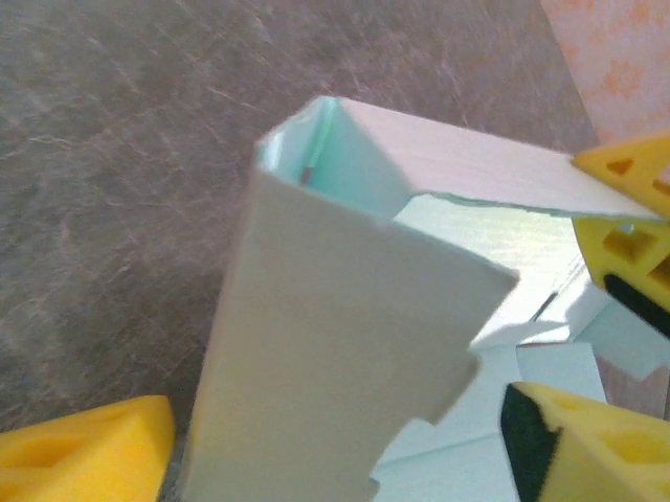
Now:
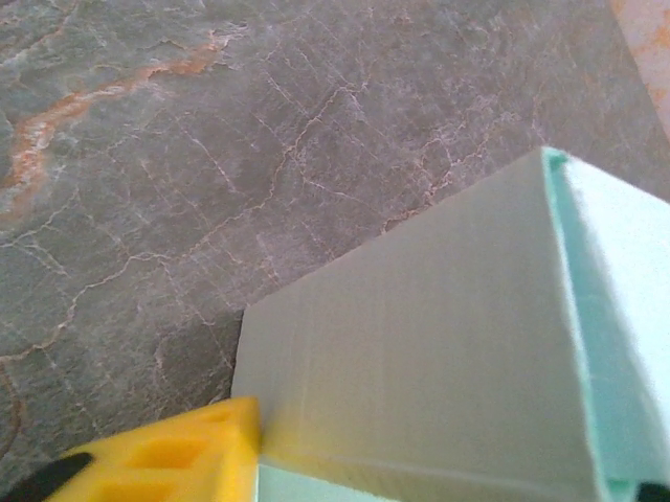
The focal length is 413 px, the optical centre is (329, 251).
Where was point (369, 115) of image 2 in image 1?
[274, 37]
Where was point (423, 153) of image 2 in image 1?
[330, 76]
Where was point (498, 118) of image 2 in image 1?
[408, 54]
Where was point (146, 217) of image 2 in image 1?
[44, 104]
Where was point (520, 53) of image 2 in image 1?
out of view
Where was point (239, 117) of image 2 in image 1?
[138, 25]
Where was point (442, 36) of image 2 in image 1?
out of view
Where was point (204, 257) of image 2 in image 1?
[107, 146]
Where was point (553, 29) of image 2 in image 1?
out of view
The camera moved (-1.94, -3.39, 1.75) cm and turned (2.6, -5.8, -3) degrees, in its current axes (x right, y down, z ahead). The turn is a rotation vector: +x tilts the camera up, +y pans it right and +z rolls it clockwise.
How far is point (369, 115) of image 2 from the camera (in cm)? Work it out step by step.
Same point in image 1: (274, 37)
Lens distortion: small
Corrected for the turn = (274, 37) rotated by (-2.6, 5.8, 3) degrees = (327, 60)
Shift in y = 60 - 115 = -55 px
Pixels from centre = 60 - 251 = -191 px
Depth = (focal length · move down - pixels from centre · move ahead) / shift = (413 · (-3.39) - (-191) · 1.75) / (-55) = (-1400.07 - (-334.25)) / (-55) = -1065.82 / (-55) = 19.4 cm
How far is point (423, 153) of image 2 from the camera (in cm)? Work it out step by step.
Same point in image 1: (330, 76)
Lens distortion: small
Corrected for the turn = (330, 76) rotated by (-2.6, 5.8, 3) degrees = (380, 98)
Shift in y = 98 - 153 = -55 px
Pixels from centre = 98 - 251 = -153 px
Depth = (focal length · move down - pixels from centre · move ahead) / shift = (413 · (-3.39) - (-153) · 1.75) / (-55) = (-1400.07 - (-267.75)) / (-55) = -1132.32 / (-55) = 20.6 cm
